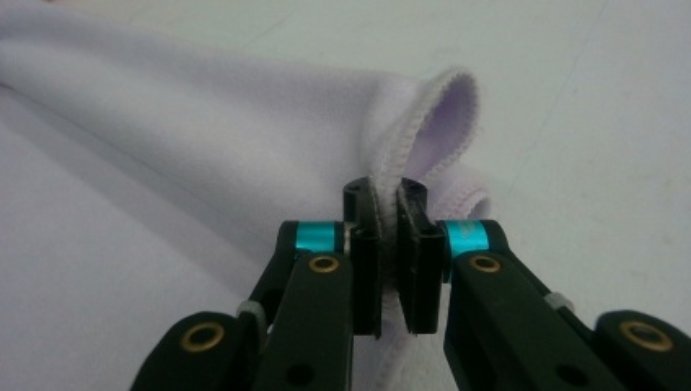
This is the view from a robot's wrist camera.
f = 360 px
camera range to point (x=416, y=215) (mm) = 86
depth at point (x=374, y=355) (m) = 0.10
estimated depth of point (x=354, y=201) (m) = 0.10
